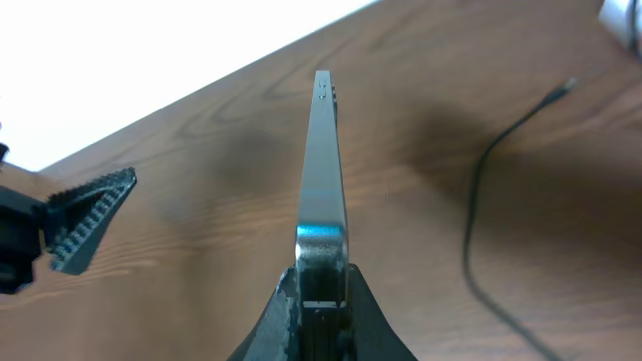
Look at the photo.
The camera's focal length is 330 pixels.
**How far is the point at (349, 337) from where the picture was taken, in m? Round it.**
About 0.06 meters.

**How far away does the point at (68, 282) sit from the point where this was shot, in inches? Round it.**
Somewhere near 23 inches.

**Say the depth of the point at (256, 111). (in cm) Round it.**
It's 56 centimeters away.

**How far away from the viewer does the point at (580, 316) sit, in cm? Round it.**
Roughly 26 centimeters from the viewpoint.

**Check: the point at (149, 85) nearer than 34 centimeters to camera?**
No

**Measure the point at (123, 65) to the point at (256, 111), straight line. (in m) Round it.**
About 0.26 meters.

